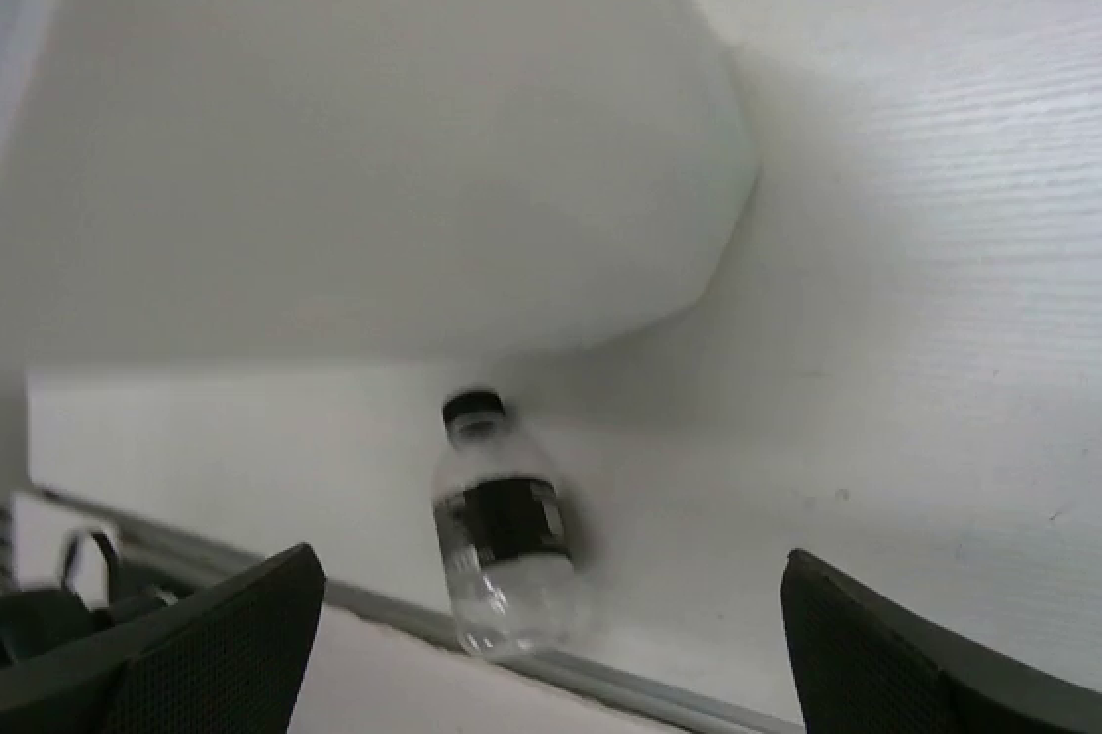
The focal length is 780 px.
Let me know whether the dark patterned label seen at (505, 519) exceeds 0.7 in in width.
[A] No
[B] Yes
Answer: B
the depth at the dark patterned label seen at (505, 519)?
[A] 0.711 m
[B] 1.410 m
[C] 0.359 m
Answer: C
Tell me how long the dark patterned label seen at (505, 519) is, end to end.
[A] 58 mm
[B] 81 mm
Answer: A
